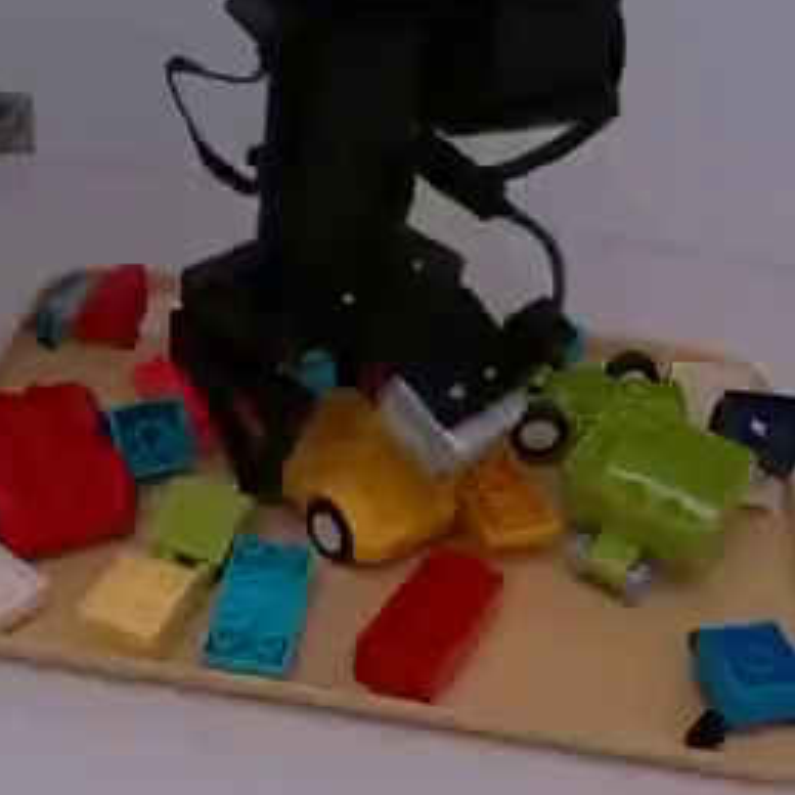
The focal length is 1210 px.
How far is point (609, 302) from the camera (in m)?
0.68
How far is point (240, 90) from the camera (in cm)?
72.1
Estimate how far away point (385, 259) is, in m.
0.46
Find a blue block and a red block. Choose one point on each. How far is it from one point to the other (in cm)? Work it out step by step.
Blue block: pixel (265, 581), depth ≈ 46.1 cm
Red block: pixel (431, 627), depth ≈ 44.6 cm
Gap in the image plane ≈ 6.4 cm
Depth gap = 46.1 - 44.6 = 1.5 cm
Distance = sqrt(gap in the image plane^2 + depth gap^2) = sqrt(6.4^2 + 1.5^2) = 6.6 cm
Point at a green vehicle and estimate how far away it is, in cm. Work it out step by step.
Position in the image: (655, 483)
Edge pixels: (565, 463), (716, 539)
Span in the image = sqrt((716 - 565)^2 + (539 - 463)^2) = 169 px
Real span ≈ 6.7 cm
Depth = focal length * real span / span in the image = 1210 * 6.7 / 169 = 48.0 cm
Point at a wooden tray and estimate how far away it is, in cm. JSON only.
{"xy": [581, 673], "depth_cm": 46.3}
